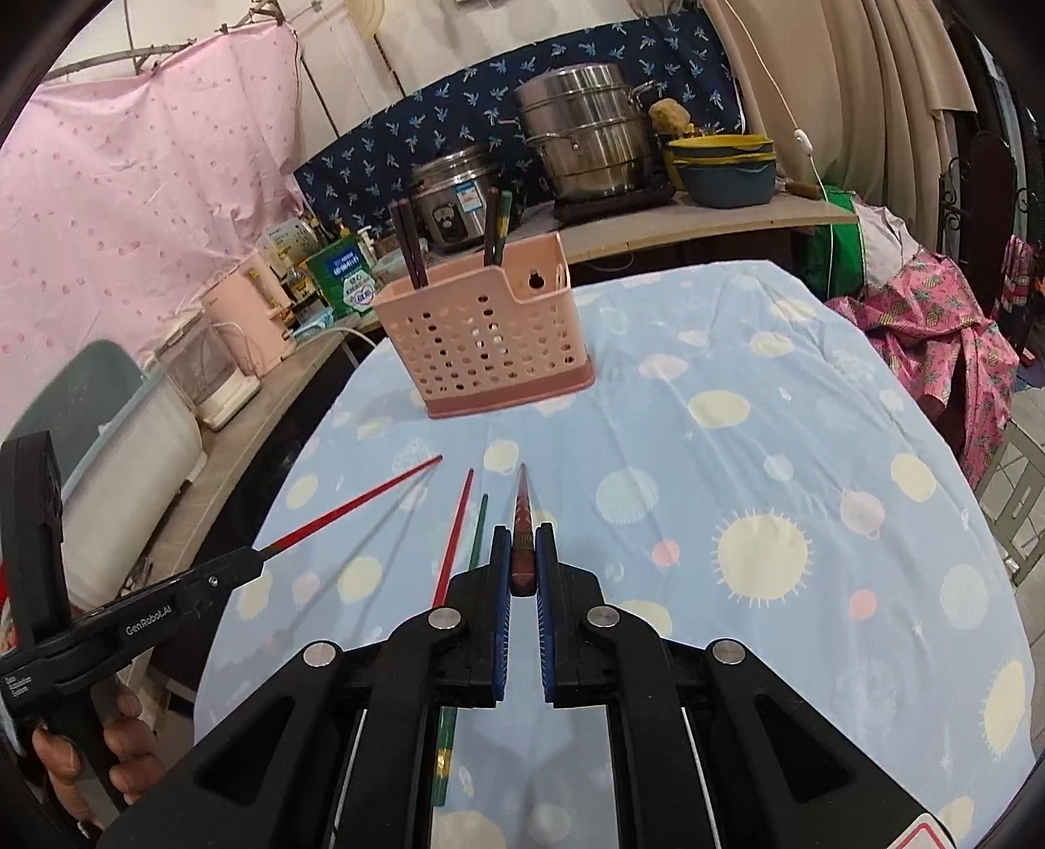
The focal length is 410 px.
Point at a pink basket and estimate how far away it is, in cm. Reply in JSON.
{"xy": [488, 337], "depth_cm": 36.1}
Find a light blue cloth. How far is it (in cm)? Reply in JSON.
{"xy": [745, 479], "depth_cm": 25.1}
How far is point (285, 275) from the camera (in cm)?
105.4
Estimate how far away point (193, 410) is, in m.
0.624
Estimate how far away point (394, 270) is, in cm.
88.8
